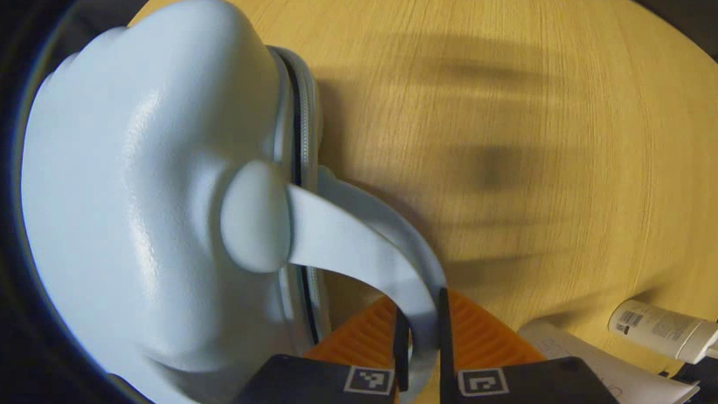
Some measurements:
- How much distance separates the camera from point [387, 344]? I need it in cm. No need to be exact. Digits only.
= 9
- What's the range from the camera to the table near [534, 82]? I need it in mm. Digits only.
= 171
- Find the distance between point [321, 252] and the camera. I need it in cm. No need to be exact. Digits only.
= 9
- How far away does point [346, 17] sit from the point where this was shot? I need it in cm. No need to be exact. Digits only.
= 19
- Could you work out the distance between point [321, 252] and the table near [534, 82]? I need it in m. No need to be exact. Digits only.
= 0.21
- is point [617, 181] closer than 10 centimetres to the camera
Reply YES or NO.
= NO.
